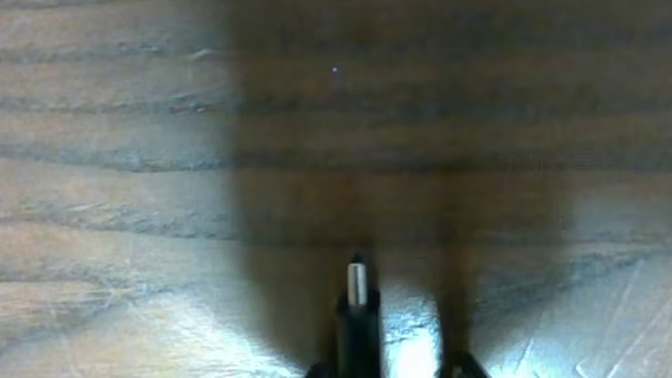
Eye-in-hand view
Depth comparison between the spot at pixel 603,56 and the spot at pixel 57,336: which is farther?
the spot at pixel 57,336
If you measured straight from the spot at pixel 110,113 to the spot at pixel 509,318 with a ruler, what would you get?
around 7 centimetres
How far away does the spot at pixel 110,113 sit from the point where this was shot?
around 8 centimetres
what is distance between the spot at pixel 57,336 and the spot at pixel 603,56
around 10 centimetres
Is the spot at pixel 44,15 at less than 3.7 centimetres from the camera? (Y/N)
N
